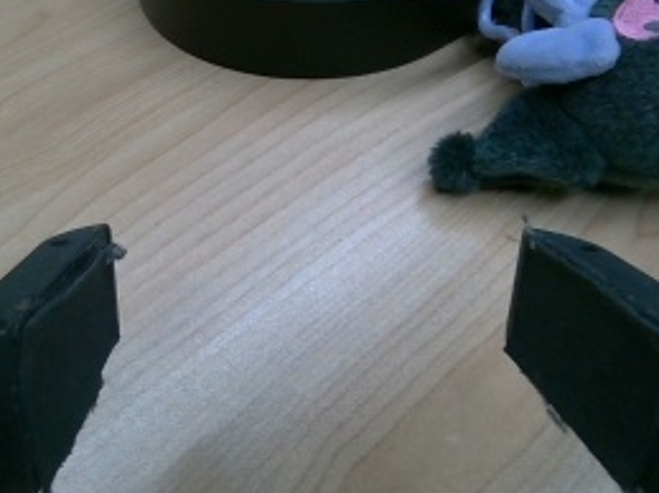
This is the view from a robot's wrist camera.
Question: Find the depth of pixel (133, 433). A rough figure will do.
Answer: The camera is 12 cm from pixel (133, 433).

Question: How far apart are pixel (97, 105) and pixel (586, 212) in real space, point to point? A rough figure will do.
Answer: It's about 16 cm.

Question: Tell me how much more distant pixel (352, 151) is than pixel (24, 369). A rough figure will do.
Answer: It's 12 cm farther away.

Question: please estimate depth for pixel (97, 105)
A rough figure will do.
Answer: 19 cm from the camera.

Question: How far is pixel (347, 379) from me, looking through this camera? A rough figure will do.
Answer: That's 13 cm.

Question: Check whether the distance from the camera to pixel (125, 186) exceeds 40 cm.
Answer: no

Question: How far do you reckon pixel (125, 186) is from pixel (347, 379)? A rough figure will do.
Answer: Close to 9 cm.

Question: I want to know how far pixel (586, 212) is from the camera. A rough figure will do.
Answer: Somewhere near 17 cm.

